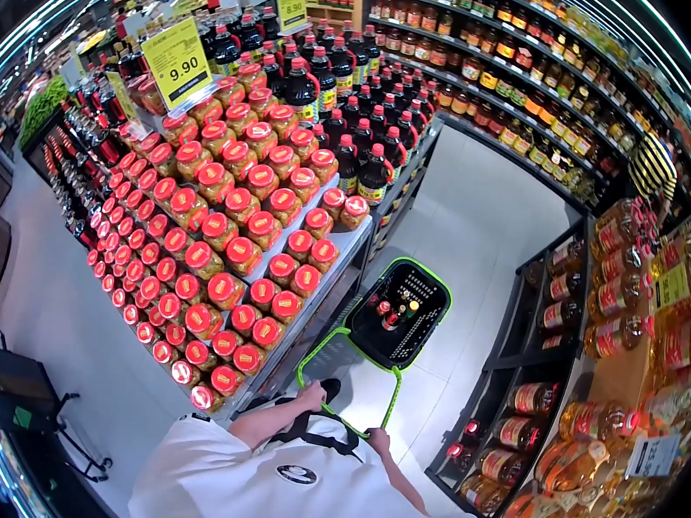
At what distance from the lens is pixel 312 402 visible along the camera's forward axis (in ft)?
2.112

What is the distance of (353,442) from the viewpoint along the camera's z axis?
1.625 ft

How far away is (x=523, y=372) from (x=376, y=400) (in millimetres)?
921

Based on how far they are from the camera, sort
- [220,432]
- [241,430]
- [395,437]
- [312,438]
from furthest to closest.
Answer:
[395,437] > [312,438] > [241,430] > [220,432]

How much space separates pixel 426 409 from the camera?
1.447 m

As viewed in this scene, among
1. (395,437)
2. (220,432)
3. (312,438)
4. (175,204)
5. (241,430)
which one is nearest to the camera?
(220,432)

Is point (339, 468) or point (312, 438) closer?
point (339, 468)

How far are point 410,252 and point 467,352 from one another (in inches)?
31.47

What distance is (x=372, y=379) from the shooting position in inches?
60.99

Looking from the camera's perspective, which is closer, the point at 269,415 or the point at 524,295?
the point at 269,415

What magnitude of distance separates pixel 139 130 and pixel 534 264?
226.6 centimetres

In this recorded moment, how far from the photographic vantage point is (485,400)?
4.249 ft

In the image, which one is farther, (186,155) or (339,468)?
(186,155)

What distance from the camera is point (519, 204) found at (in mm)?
2167

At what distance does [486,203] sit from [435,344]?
130.8 centimetres

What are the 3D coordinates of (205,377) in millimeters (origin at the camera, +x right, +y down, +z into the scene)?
(-367, 320, 598)

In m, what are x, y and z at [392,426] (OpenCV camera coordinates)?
(0.306, 1.047, 1.440)

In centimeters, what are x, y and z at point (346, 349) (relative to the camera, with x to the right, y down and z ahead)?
(0.9, 54.9, 156.7)

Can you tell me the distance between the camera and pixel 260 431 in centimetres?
40.0

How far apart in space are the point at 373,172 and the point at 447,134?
2.196 meters

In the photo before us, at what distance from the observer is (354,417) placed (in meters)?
1.526

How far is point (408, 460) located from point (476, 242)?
1.657 meters

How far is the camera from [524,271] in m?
1.700
